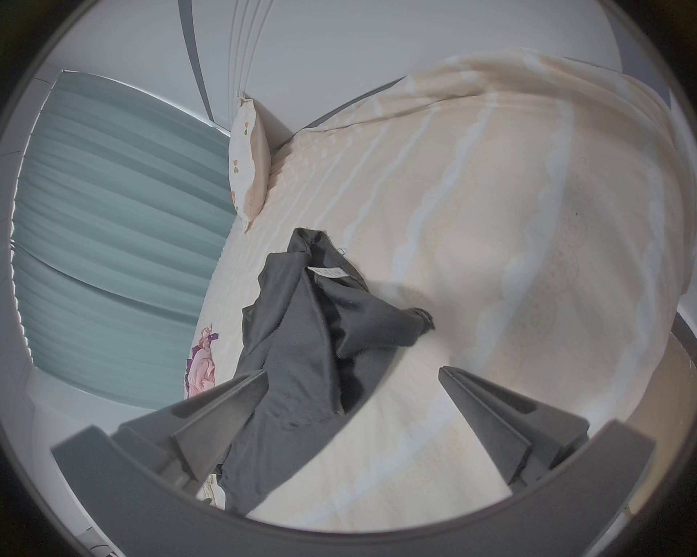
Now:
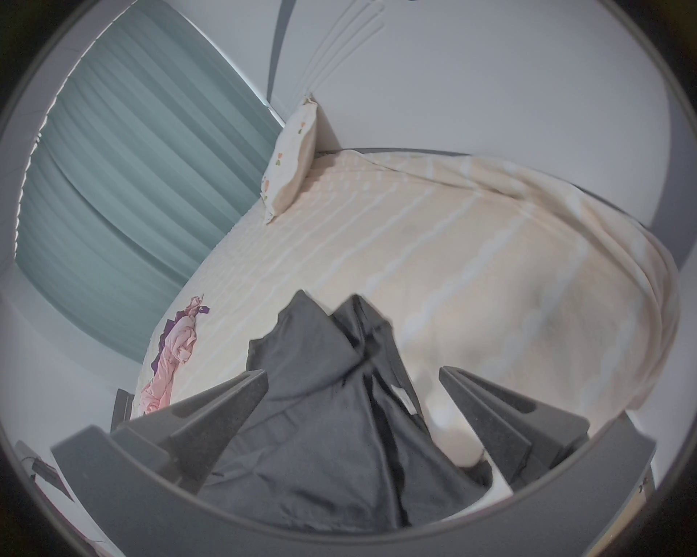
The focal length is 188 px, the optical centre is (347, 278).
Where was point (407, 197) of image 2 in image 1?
[364, 143]
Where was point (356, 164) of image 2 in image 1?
[310, 140]
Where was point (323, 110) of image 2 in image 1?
[260, 103]
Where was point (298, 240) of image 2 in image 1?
[274, 232]
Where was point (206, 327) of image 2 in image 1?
[219, 352]
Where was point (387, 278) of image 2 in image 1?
[363, 224]
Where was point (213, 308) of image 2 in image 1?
[221, 331]
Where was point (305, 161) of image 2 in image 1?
[261, 159]
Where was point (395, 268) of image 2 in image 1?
[368, 210]
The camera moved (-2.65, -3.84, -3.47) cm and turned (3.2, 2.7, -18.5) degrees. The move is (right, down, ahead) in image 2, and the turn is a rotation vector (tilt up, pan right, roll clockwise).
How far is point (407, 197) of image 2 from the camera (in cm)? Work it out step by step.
In image 1: (364, 143)
Lens distortion: too large to triangulate
Depth ~ 30.3 cm
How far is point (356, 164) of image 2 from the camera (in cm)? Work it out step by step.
In image 1: (310, 140)
Lens distortion: too large to triangulate
Depth ~ 48.4 cm
